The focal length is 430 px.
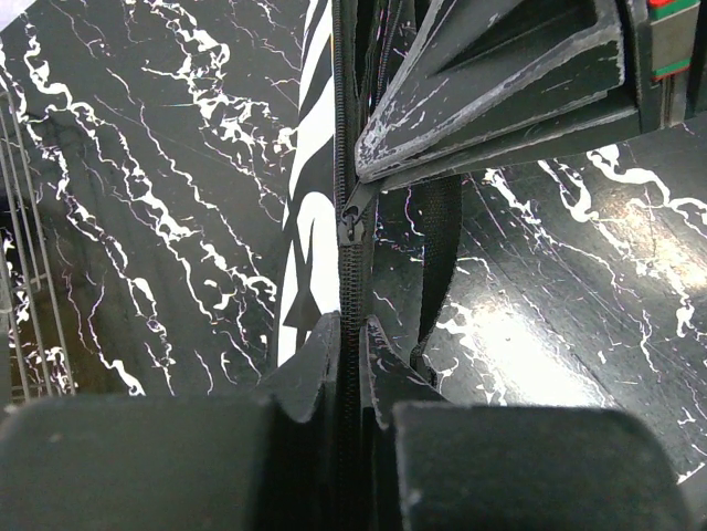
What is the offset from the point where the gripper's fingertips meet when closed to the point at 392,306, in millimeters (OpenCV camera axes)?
(31, 10, 188)

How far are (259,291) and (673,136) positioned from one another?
1.115 feet

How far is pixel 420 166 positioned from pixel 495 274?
0.688 ft

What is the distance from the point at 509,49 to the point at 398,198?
0.796ft

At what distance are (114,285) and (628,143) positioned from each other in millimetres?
441

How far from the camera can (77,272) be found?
39.3 centimetres

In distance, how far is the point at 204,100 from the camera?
39.5cm

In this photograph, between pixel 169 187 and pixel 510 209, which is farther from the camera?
pixel 169 187

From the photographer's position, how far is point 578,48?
9.4 centimetres

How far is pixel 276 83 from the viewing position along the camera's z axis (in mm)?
384

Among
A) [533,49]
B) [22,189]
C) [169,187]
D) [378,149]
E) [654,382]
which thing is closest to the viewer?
[533,49]

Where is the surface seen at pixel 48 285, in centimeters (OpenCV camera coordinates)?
(-28.6, 1.5, 39.7)

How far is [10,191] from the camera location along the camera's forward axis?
42.0 centimetres

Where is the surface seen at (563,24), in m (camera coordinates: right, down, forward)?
(0.048, -0.056, 0.097)

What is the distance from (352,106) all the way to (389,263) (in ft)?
0.62

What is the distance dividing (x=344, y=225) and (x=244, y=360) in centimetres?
23.7

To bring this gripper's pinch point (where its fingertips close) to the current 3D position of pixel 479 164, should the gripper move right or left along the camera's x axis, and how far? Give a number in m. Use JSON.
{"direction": "right", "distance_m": 0.041}

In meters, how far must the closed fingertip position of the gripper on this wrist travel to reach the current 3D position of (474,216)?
0.22

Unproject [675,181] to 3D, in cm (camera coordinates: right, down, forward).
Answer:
(23.5, -6.4, 31.2)

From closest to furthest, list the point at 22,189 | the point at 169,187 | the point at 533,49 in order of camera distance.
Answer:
the point at 533,49
the point at 169,187
the point at 22,189

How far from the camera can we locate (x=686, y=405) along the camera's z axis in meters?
0.29

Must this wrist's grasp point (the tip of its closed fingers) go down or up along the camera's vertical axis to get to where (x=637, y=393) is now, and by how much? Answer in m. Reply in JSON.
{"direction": "down", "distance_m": 0.067}

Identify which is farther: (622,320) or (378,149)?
(622,320)

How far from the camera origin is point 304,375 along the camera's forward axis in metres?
0.09

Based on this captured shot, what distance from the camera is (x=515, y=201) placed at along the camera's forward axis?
331 mm

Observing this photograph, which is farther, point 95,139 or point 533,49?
point 95,139

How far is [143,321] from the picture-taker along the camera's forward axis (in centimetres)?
37.4
